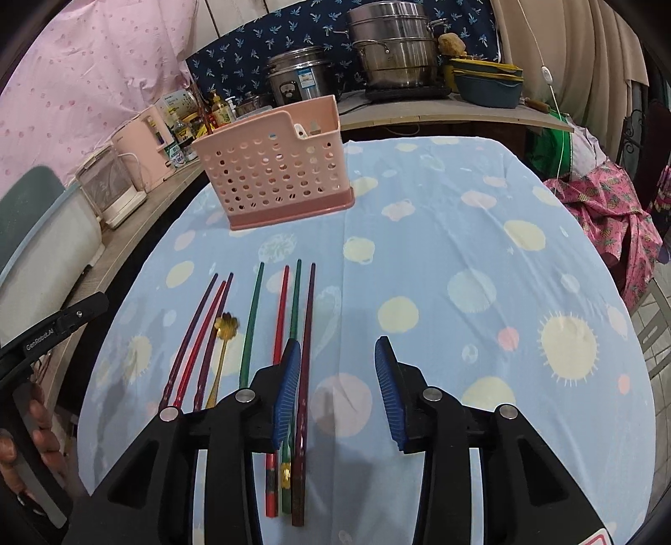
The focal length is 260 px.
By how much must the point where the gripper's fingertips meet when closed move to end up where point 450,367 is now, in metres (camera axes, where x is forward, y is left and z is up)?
(0.040, -0.081, -0.026)

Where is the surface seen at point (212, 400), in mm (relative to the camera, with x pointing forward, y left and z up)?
(190, 108, -103)

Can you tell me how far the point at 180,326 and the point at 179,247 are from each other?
174mm

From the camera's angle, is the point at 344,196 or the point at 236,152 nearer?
the point at 236,152

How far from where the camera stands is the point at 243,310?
0.25 metres

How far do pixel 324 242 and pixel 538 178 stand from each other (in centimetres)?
36.2

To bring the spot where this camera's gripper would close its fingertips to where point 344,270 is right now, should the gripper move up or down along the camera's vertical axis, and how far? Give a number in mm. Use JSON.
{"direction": "up", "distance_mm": 48}

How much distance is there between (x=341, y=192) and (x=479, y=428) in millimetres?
306

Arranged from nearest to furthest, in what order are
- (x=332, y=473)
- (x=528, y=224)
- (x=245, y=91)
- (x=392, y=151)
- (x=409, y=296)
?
(x=332, y=473) → (x=409, y=296) → (x=528, y=224) → (x=392, y=151) → (x=245, y=91)

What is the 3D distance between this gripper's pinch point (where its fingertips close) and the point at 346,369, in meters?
0.07

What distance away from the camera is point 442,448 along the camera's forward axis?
2.12 inches

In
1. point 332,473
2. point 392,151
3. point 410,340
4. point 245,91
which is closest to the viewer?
point 332,473

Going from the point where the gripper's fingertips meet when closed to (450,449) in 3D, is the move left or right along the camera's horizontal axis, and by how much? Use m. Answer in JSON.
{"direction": "right", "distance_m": 0.028}

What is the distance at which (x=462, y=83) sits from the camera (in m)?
0.53

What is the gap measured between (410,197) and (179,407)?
35.7 centimetres

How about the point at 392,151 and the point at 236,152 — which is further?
the point at 392,151

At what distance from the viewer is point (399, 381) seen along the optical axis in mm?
85

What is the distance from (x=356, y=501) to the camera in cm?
12.2

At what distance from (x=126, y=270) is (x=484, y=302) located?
562 millimetres

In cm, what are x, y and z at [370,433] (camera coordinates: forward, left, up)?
(15.3, -2.3, -10.2)

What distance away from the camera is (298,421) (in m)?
0.17

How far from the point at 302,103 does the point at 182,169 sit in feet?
1.85

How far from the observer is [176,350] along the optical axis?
236 mm

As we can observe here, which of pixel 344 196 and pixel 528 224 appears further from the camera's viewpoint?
pixel 344 196

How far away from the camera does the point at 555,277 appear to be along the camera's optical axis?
0.19 meters

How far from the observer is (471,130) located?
22.31 inches

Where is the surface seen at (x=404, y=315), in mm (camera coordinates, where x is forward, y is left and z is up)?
(208, -55, -27)
